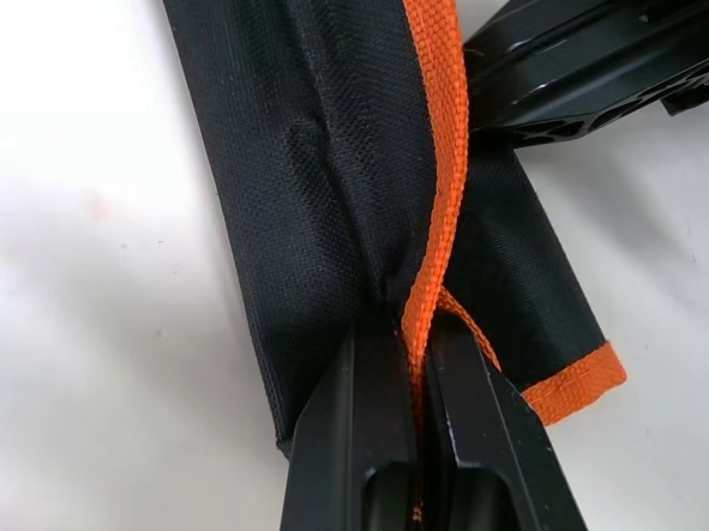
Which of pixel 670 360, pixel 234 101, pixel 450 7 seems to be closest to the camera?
pixel 450 7

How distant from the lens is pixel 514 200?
10.8 centimetres

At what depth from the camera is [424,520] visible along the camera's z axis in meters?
0.064

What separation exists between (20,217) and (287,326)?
5.9 cm

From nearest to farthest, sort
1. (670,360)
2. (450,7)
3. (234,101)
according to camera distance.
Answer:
1. (450,7)
2. (234,101)
3. (670,360)

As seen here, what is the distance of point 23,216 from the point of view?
0.315 ft

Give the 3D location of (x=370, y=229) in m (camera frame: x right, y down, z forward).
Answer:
(0.003, -0.007, 0.095)

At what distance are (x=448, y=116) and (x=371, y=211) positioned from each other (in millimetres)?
24

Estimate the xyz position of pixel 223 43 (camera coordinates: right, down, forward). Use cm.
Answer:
(-2.8, -4.8, 10.2)

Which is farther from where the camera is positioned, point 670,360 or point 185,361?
point 670,360

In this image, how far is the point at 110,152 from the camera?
0.341 ft

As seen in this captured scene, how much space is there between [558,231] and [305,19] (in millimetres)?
83

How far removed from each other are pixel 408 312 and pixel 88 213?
7.1 cm

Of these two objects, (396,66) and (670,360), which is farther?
(670,360)

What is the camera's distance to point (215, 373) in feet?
0.318

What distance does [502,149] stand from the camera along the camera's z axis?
108mm

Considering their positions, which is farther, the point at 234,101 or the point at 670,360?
the point at 670,360

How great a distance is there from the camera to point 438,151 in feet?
0.282

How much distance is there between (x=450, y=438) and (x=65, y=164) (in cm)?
9.5

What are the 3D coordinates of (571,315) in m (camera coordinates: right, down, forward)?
(0.049, 0.011, 0.105)

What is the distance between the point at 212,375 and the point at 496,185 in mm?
74

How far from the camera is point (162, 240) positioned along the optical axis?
4.00 inches

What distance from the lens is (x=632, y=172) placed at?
0.136 meters
